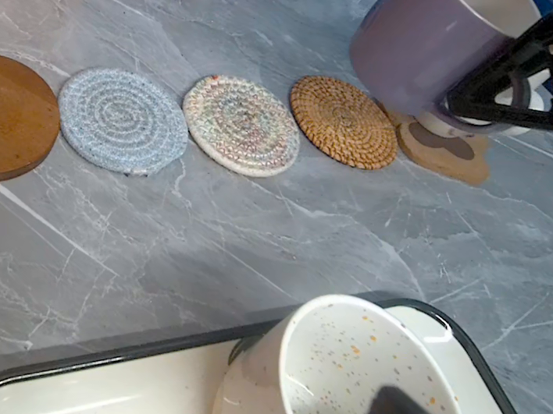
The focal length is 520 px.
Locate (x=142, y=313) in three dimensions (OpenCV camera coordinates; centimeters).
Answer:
(-8.6, 6.3, 33.5)

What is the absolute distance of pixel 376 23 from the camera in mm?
401

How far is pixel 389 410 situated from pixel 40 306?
0.829 feet

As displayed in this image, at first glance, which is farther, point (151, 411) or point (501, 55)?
point (501, 55)

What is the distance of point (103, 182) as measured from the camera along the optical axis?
36.8cm

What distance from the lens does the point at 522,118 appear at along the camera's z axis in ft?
1.177

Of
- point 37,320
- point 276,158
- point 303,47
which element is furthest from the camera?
point 303,47

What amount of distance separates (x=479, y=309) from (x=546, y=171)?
8.98 inches

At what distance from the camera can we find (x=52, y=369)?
0.903 ft

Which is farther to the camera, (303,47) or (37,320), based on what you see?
(303,47)

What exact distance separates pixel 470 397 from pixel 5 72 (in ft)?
1.262

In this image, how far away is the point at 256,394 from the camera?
0.872ft

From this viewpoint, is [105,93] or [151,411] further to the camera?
[105,93]

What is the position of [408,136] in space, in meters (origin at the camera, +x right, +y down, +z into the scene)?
(0.118, -0.068, 0.564)

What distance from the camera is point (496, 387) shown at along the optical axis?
1.386ft

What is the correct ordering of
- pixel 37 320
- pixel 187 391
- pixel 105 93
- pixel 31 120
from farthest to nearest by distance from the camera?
1. pixel 105 93
2. pixel 31 120
3. pixel 187 391
4. pixel 37 320

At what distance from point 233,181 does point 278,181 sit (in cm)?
4.2

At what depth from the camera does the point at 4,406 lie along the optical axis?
258mm

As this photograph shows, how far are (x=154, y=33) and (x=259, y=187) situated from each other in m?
0.178

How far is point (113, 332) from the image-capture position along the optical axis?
320mm

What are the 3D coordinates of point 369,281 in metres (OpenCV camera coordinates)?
(0.061, 0.049, 0.446)

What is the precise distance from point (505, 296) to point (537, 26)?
9.03 inches

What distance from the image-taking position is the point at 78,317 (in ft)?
1.023
